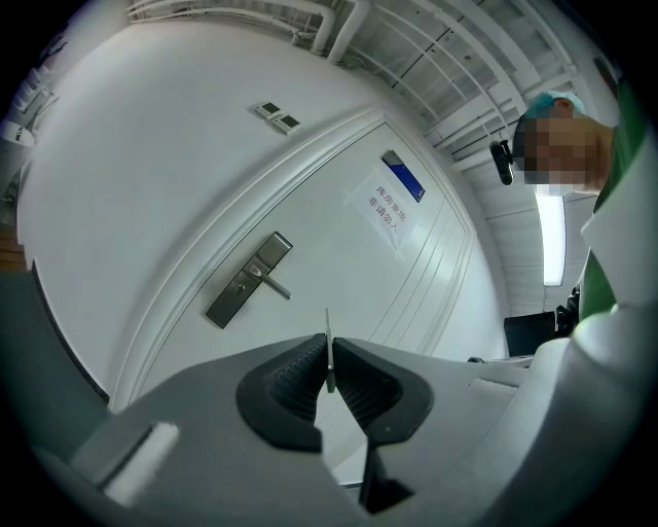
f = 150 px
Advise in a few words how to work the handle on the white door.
Grip the lever and turn it gently.
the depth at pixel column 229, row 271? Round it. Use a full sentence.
Pixel column 229, row 271 is at a depth of 30 cm.
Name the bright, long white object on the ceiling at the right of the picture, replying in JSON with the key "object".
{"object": "ceiling light"}
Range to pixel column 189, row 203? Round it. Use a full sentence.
The picture puts pixel column 189, row 203 at a depth of 28 cm.
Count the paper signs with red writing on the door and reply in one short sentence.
There is one paper sign with red writing on the door.
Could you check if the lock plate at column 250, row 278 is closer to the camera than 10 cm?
Nope
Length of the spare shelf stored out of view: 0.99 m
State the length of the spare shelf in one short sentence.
The spare shelf is 0.99 m long.
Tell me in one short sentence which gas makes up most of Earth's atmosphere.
Nitrogen makes up most of Earth's atmosphere.
